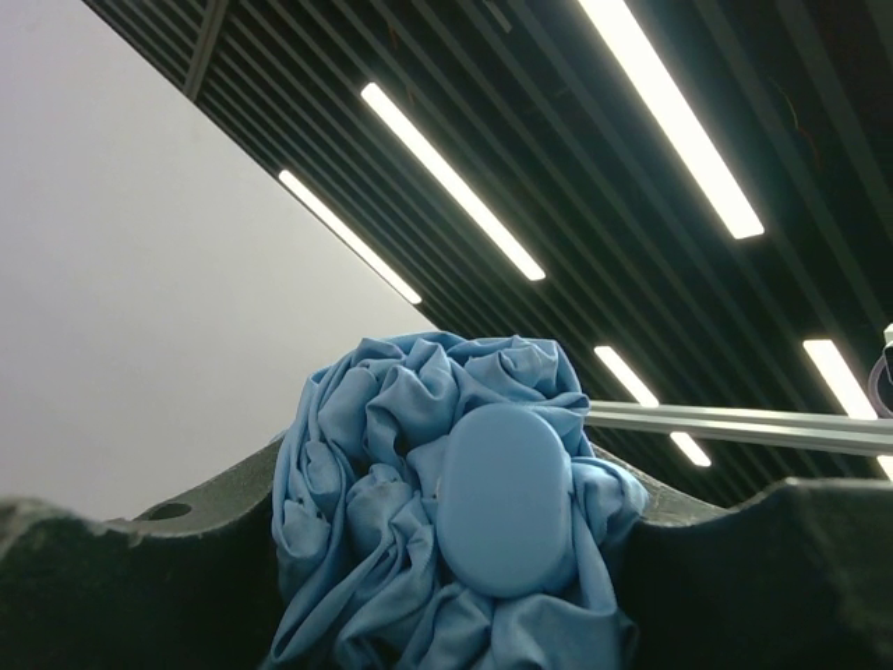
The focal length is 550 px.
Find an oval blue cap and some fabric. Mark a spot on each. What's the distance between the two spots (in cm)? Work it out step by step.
Oval blue cap: pixel (504, 499), depth ≈ 7.8 cm
Fabric: pixel (373, 600), depth ≈ 7.4 cm
Offset in the image plane ≈ 2.2 cm
Depth offset = 7.8 − 7.4 = 0.4 cm
Distance = √(offset in the image plane² + depth offset²) = √(2.2² + 0.4²) = 2.2 cm
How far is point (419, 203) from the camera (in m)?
2.51
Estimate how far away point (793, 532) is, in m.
0.04
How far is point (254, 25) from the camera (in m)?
2.12
